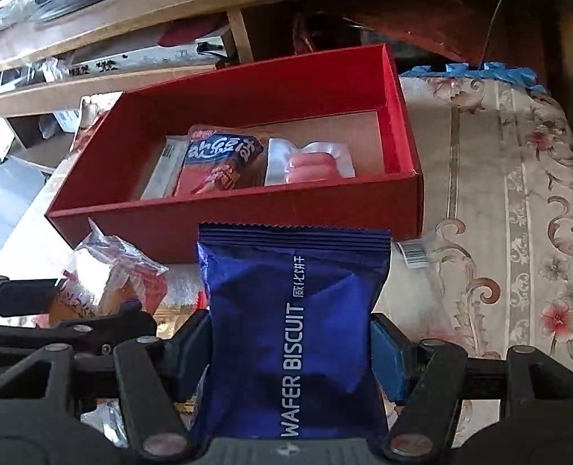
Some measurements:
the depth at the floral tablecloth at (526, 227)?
The floral tablecloth at (526, 227) has a depth from the camera of 27 centimeters.
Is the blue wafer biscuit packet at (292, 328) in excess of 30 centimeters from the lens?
No.
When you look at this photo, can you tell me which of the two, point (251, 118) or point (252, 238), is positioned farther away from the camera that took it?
Between point (251, 118) and point (252, 238), the object deeper in the scene is point (251, 118).
